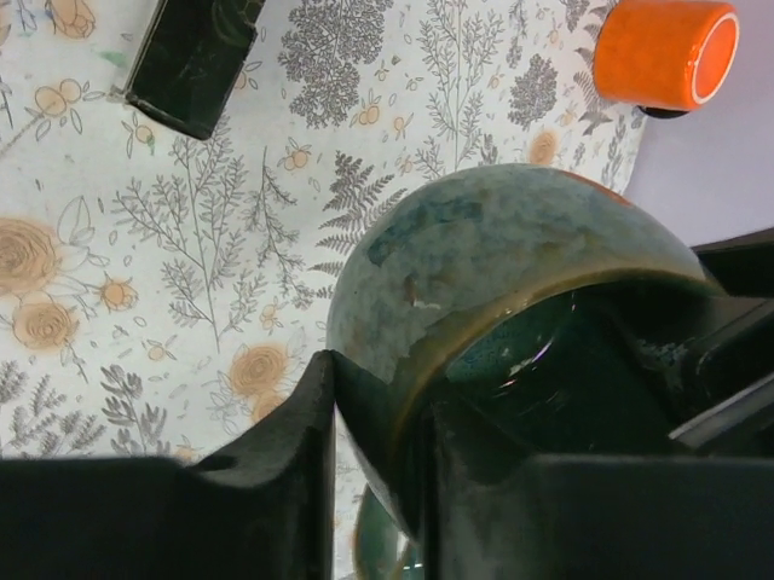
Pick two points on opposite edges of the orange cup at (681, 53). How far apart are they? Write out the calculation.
Actual size ≈ 10.9 cm
Endpoints: (598, 43), (731, 60)
Apparent size = √((731 − 598)² + (60 − 43)²) = 134 px
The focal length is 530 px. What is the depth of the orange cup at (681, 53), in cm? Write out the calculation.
Distance from the camera = focal length × actual size / apparent size = 530 × 10.9 / 134 = 43.1 cm
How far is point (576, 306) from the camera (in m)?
0.155
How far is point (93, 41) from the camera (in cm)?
23.7
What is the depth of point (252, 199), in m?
0.320
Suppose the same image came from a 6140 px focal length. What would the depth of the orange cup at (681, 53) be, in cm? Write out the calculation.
Distance from the camera = focal length × actual size / apparent size = 6140 × 10.9 / 134 = 499.4 cm
